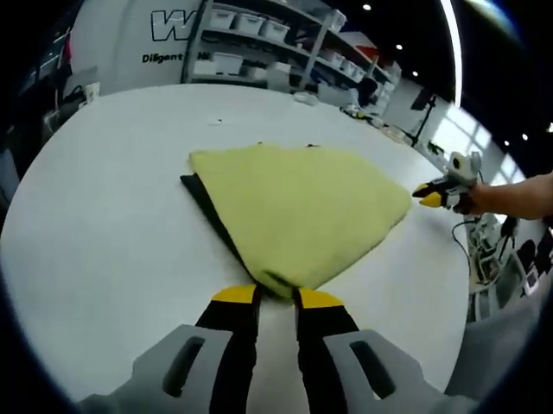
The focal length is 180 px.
The estimated depth of the folded yellow garment at (298, 211) from the camera is 0.19 m.
The estimated depth of the spot at (422, 200) from the camera is 0.28 m.
The estimated depth of the spot at (299, 266) from the camera is 0.14 m.
The estimated depth of the spot at (326, 272) from the camera is 0.14 m.
The estimated depth of the spot at (340, 212) from the camera is 0.21 m.
